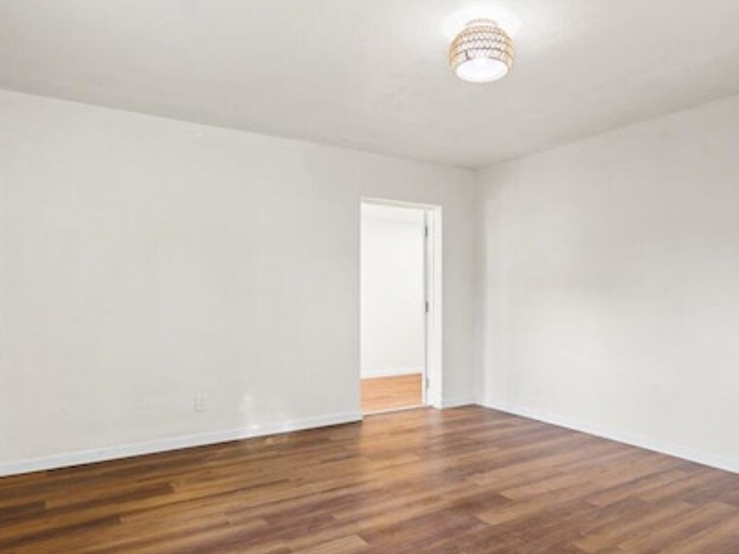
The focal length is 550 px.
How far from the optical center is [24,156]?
3.92 m

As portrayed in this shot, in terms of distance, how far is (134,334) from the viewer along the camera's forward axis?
4209mm

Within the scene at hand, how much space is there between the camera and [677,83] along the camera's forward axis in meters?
3.37

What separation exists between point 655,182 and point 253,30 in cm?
303

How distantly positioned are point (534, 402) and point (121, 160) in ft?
13.2

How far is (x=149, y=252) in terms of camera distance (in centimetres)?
428

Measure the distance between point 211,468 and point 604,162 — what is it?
12.5 feet

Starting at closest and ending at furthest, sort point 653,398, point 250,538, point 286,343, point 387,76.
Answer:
point 250,538 → point 387,76 → point 653,398 → point 286,343

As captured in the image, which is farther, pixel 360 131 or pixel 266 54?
pixel 360 131

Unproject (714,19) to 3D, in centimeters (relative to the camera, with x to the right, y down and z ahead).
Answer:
(168, -125, 259)

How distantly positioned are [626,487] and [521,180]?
9.89 feet

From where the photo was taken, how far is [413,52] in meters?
3.06

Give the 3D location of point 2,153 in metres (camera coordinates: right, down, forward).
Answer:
(-2.38, -0.81, 3.86)

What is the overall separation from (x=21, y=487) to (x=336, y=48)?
3254 millimetres

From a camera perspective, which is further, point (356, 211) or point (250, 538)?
point (356, 211)

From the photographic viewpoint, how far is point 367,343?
801 centimetres

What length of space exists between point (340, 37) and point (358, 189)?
232 cm

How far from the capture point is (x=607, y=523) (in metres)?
2.79

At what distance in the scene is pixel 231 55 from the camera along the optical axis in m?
3.20

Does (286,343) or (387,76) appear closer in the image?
(387,76)

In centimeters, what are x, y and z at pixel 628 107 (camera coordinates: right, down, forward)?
(185, -120, 383)

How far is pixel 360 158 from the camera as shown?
5232 millimetres

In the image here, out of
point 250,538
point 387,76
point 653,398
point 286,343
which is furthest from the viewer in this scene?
point 286,343
